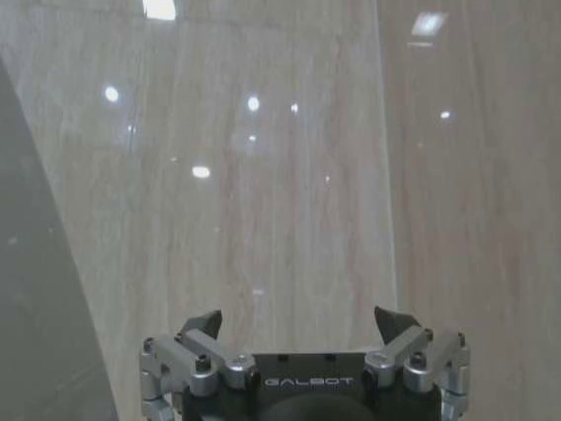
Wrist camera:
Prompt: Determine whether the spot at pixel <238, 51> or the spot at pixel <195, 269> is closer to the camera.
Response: The spot at pixel <195, 269> is closer to the camera.

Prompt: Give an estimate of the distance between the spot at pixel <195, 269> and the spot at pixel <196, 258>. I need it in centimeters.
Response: ~1.4 cm

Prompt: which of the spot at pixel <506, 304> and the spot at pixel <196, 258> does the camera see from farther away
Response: The spot at pixel <196, 258> sits farther back.

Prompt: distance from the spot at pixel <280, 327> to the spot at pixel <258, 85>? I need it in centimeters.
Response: Roughly 35.3 cm in a straight line.

